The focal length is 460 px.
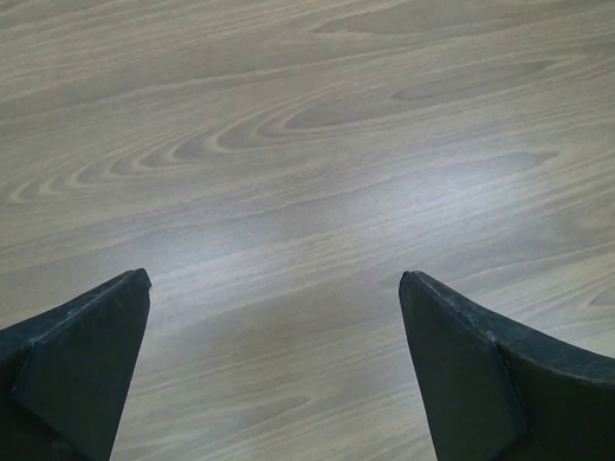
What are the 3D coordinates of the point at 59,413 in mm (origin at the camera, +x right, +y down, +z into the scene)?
(-51, 37, 92)

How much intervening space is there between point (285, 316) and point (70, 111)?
23.6 centimetres

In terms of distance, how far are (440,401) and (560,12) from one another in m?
0.438

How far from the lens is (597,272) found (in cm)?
39.4

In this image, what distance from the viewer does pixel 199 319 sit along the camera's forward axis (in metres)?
0.351

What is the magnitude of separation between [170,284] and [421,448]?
231 millimetres

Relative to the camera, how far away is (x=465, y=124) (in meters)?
0.398

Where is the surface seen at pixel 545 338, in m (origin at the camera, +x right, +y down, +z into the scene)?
(0.046, 0.021, 0.091)

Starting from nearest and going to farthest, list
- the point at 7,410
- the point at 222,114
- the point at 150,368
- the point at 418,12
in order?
1. the point at 7,410
2. the point at 150,368
3. the point at 222,114
4. the point at 418,12

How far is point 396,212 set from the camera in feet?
1.249

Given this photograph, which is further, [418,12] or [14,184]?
[418,12]

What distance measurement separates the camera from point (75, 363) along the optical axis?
99 mm

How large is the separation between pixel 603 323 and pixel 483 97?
21.4cm

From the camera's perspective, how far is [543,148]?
0.403 m

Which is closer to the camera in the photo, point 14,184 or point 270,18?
point 14,184

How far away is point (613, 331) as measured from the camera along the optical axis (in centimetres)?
38.9

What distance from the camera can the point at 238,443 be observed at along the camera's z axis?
1.124ft

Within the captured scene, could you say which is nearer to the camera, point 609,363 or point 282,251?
point 609,363

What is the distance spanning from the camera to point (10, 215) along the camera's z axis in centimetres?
34.5

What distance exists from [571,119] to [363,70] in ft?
0.621

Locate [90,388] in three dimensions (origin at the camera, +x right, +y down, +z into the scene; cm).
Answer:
(-5.1, 3.7, 10.6)

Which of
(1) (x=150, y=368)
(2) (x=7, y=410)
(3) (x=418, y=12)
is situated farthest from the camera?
(3) (x=418, y=12)

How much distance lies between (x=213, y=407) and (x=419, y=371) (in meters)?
0.251
